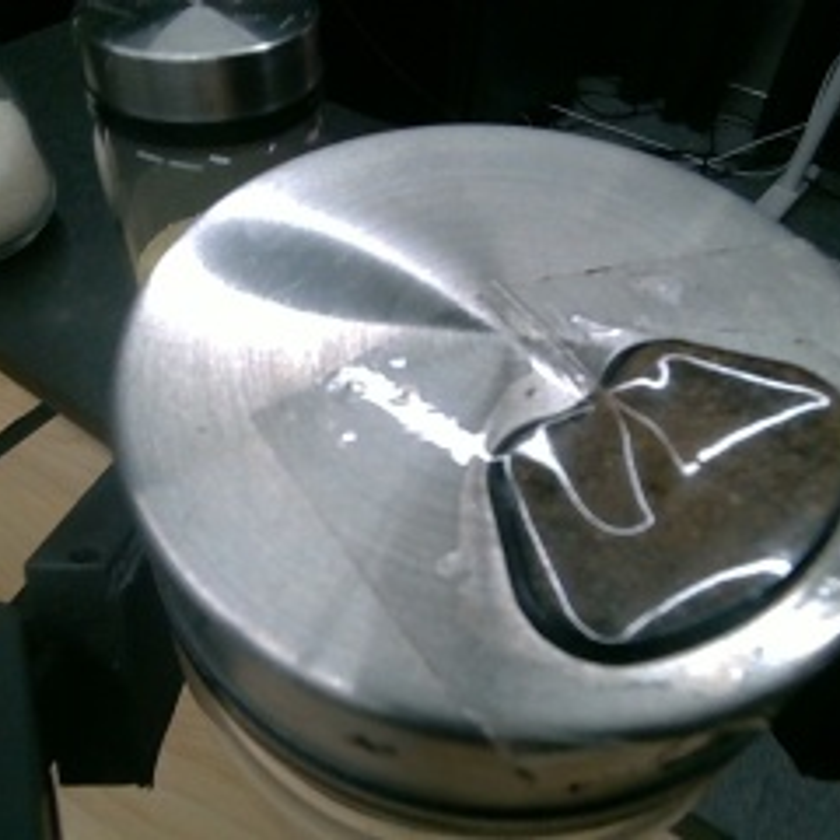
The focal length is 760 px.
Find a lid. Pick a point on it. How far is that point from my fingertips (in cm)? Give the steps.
Where the fingertips would meet: pixel (434, 465), depth ≈ 11.2 cm
Lid: pixel (211, 61), depth ≈ 15.8 cm
Ahead = object depth - fingertip depth = 15.8 - 11.2 = 4.6 cm
Right of the fingertips ≈ -4.3 cm
Down from the fingertips ≈ -8.1 cm
Total distance = √(ahead² + right² + down²) = √(4.6² + (-4.3)² + (-8.1)²) = 10.3 cm
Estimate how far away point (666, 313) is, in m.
0.072
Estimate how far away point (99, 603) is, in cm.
7.1
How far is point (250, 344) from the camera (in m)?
0.071
